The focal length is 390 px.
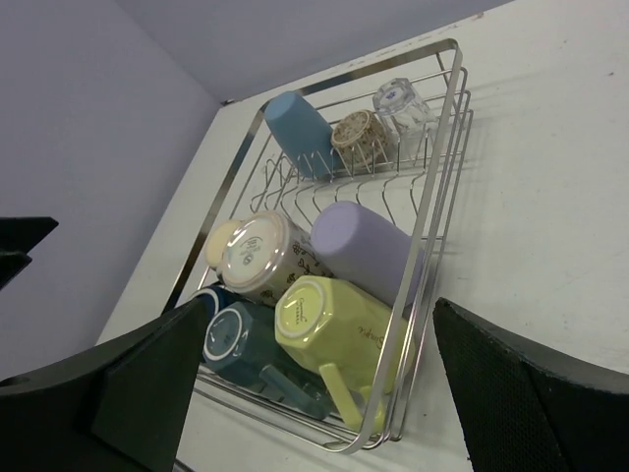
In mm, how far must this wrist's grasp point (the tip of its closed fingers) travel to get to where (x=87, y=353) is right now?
83

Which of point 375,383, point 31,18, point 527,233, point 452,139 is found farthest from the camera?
point 31,18

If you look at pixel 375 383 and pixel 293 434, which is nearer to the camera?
pixel 375 383

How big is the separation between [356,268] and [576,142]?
0.26 meters

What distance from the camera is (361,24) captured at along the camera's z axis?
27.17 inches

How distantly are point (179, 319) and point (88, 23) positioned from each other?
946mm

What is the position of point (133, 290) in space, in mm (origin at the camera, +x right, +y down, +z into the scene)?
(-388, 99, 789)

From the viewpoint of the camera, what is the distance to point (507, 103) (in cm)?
45.5

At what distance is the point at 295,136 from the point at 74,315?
24.25 inches

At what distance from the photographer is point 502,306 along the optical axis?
0.35 metres

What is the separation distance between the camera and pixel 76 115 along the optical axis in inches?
30.61

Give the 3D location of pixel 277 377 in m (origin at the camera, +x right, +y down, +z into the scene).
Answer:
(-0.038, 0.115, 0.328)

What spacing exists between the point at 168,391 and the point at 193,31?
92.9 centimetres

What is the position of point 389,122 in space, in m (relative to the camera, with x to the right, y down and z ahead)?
(0.079, -0.141, 0.454)

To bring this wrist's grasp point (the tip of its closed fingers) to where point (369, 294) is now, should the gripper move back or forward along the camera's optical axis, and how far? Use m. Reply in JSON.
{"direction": "forward", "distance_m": 0.182}

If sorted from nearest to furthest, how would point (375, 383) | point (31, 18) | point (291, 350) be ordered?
point (375, 383)
point (291, 350)
point (31, 18)

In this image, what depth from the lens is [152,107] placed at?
0.90m

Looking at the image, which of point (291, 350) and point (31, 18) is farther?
point (31, 18)

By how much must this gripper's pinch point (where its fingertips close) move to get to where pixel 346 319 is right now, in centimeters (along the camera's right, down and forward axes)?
(1.9, 3.9, 13.7)

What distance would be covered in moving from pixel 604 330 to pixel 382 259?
0.585 ft

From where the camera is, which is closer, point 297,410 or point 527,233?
point 527,233

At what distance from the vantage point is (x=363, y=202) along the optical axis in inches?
20.35

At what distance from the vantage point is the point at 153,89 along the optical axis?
0.90m

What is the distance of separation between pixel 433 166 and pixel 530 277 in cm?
13.3

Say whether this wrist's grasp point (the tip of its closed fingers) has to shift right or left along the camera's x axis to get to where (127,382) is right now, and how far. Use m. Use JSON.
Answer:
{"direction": "left", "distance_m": 0.037}

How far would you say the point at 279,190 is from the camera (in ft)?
2.09

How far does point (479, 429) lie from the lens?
0.294 ft
